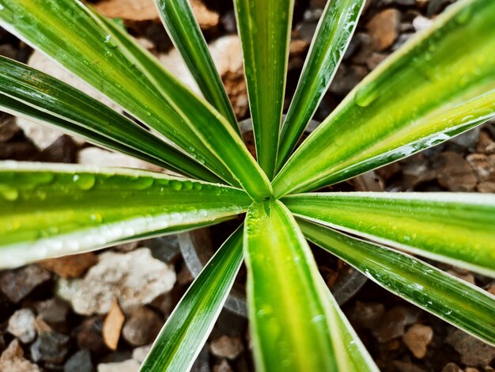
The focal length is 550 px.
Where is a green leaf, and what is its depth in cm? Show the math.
Position in the image: (200, 119)
Opposite edges: (102, 17), (270, 193)
Size in pixels = sqrt((270 - 102)^2 + (193 - 17)^2) = 243 px
Real size ≈ 7.4 cm
Depth = focal length * real size / size in pixels = 550 * 7.4 / 243 = 16.7 cm
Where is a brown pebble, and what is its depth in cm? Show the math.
Position in the image: (70, 264)
Opposite edges: (41, 265), (97, 261)
Size in pixels = sqrt((97 - 41)^2 + (265 - 261)^2) = 56 px
Real size ≈ 2.7 cm
Depth = focal length * real size / size in pixels = 550 * 2.7 / 56 = 26.5 cm
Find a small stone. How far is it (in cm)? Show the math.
Position in the image: (119, 282)
Opposite edges: (62, 297), (172, 268)
Size in pixels = sqrt((172 - 62)^2 + (297 - 268)^2) = 114 px
Real size ≈ 5.6 cm
Depth = focal length * real size / size in pixels = 550 * 5.6 / 114 = 27.0 cm
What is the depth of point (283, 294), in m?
0.152
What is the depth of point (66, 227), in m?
0.150
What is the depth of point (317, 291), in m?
0.151
